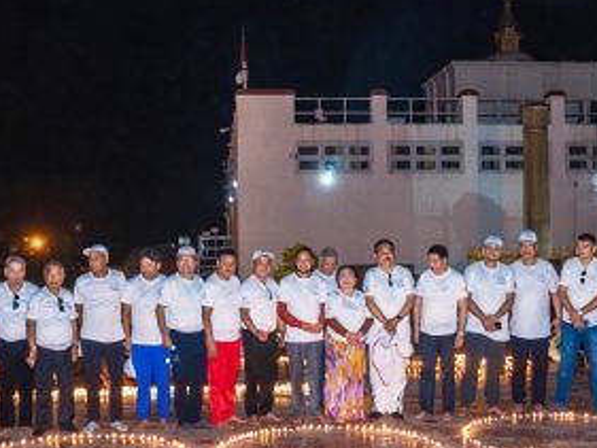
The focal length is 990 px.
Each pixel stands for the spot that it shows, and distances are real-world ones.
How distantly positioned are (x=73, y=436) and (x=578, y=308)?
230 inches

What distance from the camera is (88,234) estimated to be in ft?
225

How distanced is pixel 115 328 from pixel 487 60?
32.9 meters

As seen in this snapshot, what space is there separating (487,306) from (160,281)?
376 cm

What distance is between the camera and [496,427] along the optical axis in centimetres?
1067

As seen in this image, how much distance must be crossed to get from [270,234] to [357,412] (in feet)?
78.1

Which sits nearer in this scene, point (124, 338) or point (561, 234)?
point (124, 338)

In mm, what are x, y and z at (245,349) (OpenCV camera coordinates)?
(-600, 1414, 11117)

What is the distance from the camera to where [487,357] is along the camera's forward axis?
452 inches

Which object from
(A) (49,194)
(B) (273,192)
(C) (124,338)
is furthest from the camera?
(A) (49,194)

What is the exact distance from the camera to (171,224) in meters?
74.1

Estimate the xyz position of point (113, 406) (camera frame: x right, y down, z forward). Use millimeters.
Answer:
(-2011, 1988, 10687)

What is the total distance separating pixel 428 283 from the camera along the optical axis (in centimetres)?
1130

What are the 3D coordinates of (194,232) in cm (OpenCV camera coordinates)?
(-813, 66, 7677)

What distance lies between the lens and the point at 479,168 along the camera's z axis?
119ft

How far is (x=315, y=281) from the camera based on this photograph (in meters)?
11.1

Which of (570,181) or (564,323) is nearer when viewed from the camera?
(564,323)

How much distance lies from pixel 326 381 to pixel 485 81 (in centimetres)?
3134

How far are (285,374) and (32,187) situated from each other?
55949 millimetres

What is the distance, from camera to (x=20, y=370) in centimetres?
1028

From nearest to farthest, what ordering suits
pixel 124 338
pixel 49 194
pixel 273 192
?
pixel 124 338
pixel 273 192
pixel 49 194

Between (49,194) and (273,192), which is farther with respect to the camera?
(49,194)

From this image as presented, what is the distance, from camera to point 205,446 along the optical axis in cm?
981
